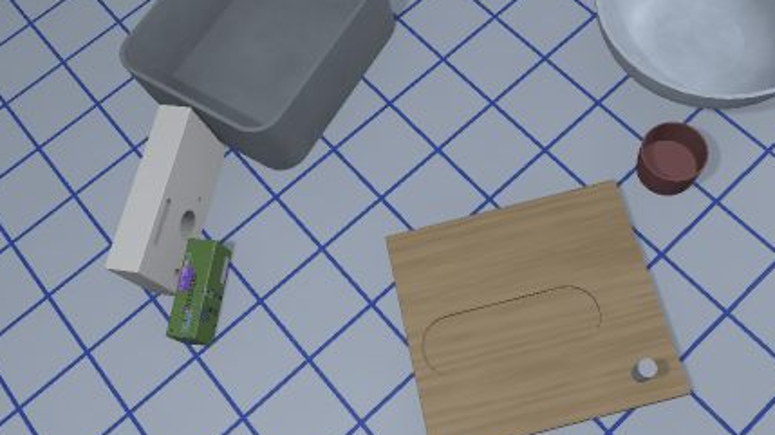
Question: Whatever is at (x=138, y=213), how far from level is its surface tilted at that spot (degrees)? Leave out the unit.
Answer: 0

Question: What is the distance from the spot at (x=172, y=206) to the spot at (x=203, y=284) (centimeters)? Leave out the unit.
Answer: 5.4

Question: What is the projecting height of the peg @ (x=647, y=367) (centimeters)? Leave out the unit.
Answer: 2.4

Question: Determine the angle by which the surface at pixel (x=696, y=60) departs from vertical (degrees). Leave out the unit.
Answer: 90

